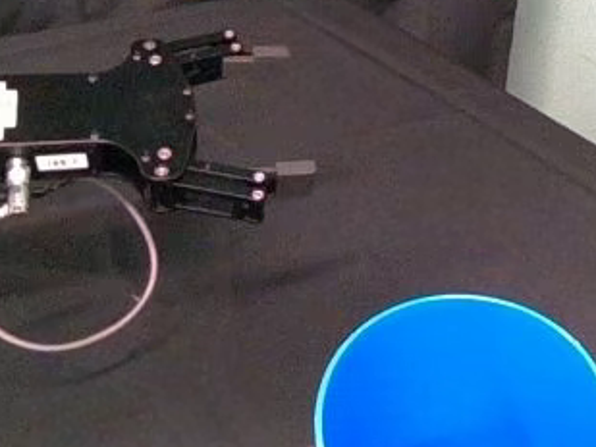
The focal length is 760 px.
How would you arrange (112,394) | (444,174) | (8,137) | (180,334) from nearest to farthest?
(8,137) → (112,394) → (180,334) → (444,174)

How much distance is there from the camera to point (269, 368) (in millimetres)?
399

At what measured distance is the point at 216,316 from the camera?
1.419 ft

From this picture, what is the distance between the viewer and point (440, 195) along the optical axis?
1.712ft

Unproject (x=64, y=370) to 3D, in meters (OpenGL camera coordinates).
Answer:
(-0.117, -0.075, -0.404)

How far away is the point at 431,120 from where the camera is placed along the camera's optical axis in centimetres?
60.8

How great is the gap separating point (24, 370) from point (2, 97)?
14.0 centimetres

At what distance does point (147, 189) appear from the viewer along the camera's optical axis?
1.160 ft

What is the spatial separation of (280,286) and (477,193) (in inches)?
6.41

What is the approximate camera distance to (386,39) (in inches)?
29.21

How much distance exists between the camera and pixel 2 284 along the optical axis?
46.3cm

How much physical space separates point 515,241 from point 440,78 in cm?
24.2

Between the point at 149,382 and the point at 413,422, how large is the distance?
9.39 inches

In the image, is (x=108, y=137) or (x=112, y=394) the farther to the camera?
(x=112, y=394)

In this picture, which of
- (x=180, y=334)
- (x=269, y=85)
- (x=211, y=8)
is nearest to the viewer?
(x=180, y=334)

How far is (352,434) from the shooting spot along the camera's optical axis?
0.176 m

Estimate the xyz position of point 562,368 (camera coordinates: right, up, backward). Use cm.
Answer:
(5.7, -3.2, -15.8)

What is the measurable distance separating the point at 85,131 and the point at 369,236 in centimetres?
20.1

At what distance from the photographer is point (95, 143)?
349mm

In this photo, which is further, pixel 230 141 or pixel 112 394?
pixel 230 141

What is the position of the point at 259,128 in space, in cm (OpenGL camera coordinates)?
(-2.8, 7.5, -60.6)

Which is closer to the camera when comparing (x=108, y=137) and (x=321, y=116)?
(x=108, y=137)

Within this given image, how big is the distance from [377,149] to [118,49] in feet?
0.969
